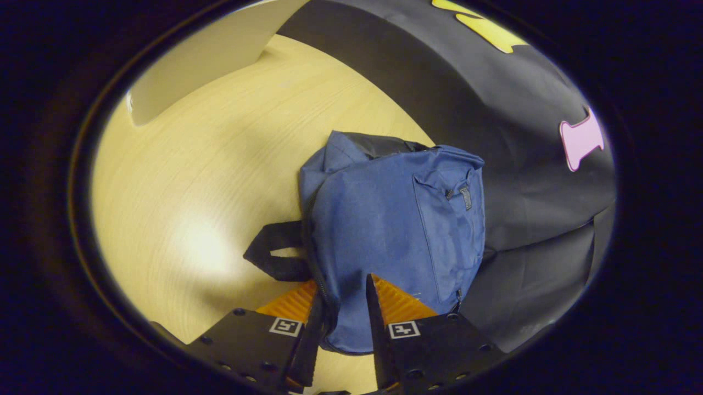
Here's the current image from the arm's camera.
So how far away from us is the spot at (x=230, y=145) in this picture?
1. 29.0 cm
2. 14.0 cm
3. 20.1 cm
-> 2
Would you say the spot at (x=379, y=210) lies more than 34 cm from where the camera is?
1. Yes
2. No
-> 2
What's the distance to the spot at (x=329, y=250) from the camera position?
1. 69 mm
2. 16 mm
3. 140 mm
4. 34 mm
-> 3
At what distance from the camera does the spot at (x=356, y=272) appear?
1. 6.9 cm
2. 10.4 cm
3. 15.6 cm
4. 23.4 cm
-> 3
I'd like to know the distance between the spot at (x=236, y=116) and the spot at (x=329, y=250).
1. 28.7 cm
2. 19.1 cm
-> 2
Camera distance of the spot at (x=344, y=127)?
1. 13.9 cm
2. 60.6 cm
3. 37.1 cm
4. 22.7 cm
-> 4
